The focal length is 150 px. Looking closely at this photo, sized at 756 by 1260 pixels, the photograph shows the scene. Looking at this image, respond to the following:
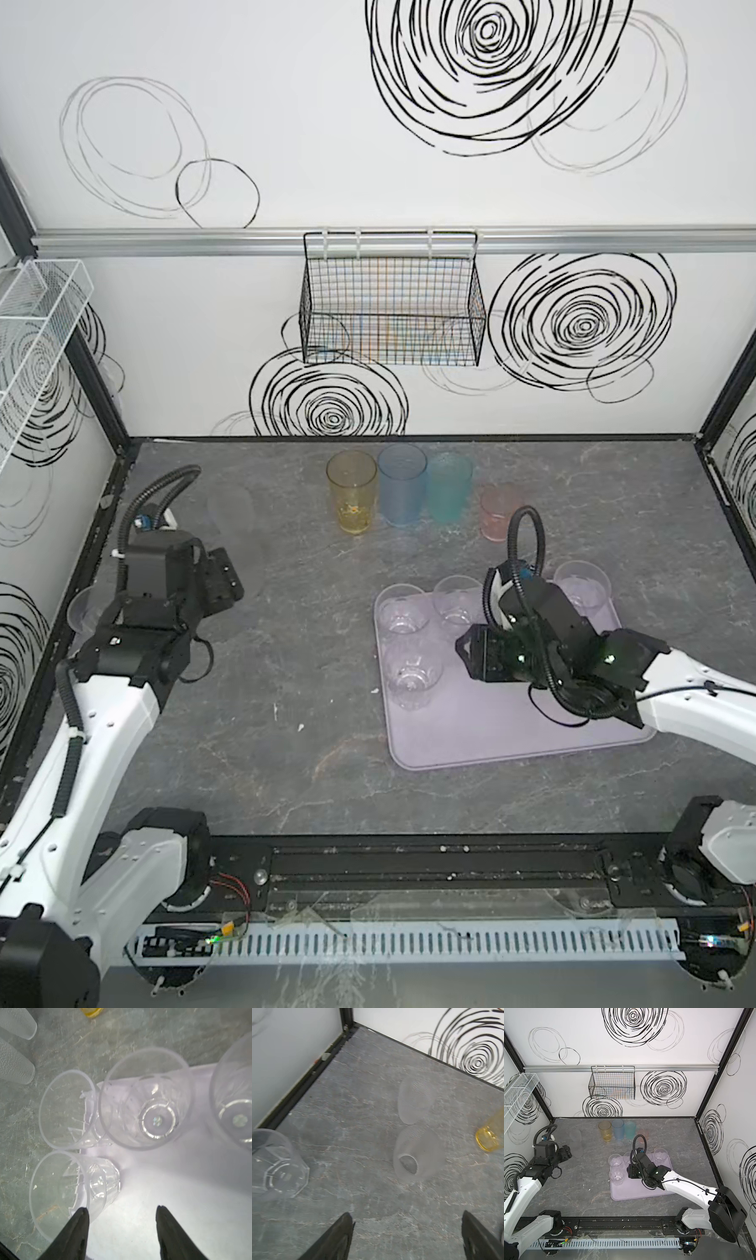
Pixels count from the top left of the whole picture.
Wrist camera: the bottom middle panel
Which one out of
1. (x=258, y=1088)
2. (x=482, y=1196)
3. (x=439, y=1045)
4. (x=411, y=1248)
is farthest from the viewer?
(x=439, y=1045)

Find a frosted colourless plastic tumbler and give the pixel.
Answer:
(417, 1155)

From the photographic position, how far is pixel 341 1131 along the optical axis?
0.329m

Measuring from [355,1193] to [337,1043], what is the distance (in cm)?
42.5

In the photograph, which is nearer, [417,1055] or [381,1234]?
[381,1234]

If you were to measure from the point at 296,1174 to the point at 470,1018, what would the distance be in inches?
20.94

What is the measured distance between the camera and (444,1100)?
0.379 meters

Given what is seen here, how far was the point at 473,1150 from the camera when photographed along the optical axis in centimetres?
32.1

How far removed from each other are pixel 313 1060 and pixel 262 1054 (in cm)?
13.6

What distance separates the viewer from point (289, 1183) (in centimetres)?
28.6

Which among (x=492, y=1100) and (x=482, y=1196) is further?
(x=492, y=1100)

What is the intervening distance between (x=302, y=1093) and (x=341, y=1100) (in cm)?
9.3

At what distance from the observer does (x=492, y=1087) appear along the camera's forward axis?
0.414 meters

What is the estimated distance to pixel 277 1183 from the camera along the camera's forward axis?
0.937 feet

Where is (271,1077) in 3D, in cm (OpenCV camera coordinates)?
(-21.5, -11.1, 36.5)

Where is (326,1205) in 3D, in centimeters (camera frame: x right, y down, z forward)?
(-8.1, 11.2, 27.3)

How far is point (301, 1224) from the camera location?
262mm

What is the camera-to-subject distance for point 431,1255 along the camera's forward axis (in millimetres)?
240
